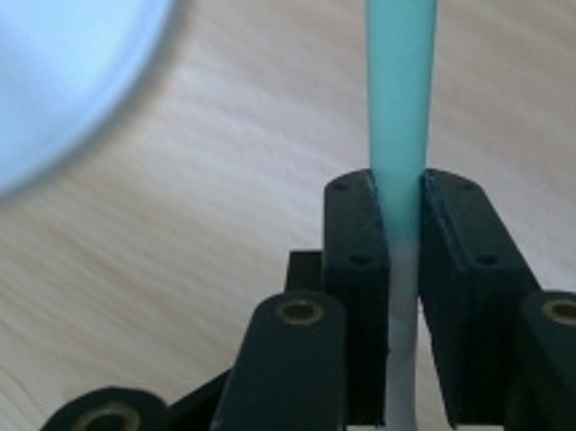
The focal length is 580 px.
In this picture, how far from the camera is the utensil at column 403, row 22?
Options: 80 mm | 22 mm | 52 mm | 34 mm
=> 80 mm
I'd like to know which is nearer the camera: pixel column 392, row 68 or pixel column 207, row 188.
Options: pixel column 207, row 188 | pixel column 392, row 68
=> pixel column 392, row 68
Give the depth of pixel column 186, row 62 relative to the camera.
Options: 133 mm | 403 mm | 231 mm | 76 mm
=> 231 mm
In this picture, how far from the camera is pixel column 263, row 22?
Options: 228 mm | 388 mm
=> 228 mm
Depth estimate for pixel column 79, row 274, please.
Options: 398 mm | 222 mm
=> 222 mm
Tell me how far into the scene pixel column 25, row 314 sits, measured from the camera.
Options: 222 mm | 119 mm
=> 222 mm
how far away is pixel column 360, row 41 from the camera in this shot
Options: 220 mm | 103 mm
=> 220 mm
